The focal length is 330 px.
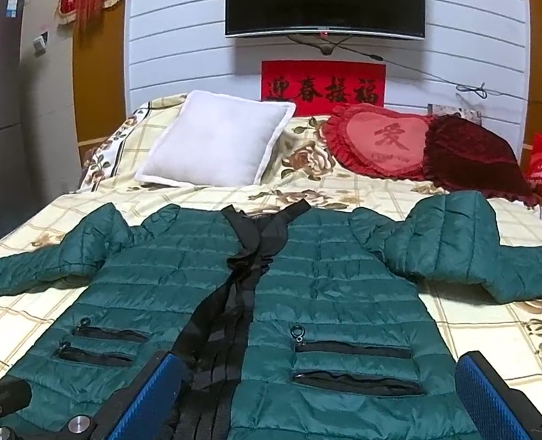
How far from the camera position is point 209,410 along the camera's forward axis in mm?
223

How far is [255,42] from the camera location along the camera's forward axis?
1.229 meters

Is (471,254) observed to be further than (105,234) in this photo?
No

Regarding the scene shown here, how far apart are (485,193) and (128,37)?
165.3cm

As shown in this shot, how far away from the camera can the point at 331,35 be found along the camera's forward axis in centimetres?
114.9

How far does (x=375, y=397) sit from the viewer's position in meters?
0.228

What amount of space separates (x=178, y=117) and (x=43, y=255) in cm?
72.8

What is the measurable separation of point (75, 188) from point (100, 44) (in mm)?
790

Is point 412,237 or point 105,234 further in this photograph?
point 105,234

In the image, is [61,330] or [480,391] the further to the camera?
[61,330]

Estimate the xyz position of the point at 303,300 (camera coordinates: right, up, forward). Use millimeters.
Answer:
(37, -94, 374)

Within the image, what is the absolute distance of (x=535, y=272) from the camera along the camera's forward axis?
15.44 inches

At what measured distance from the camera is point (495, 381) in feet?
0.231

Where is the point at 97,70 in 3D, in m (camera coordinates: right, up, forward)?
(-0.864, 0.754, 1.328)

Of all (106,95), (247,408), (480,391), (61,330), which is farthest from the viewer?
(106,95)

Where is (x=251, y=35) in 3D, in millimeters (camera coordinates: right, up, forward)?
(-96, 717, 1126)

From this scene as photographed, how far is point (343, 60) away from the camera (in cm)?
120.0

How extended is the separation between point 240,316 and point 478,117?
1333mm

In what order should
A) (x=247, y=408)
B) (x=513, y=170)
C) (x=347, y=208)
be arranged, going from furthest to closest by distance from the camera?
(x=513, y=170)
(x=347, y=208)
(x=247, y=408)

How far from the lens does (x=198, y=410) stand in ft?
0.736

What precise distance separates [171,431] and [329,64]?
1.325m

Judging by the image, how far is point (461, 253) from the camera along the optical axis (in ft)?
1.229

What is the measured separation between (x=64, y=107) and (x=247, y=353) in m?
1.759
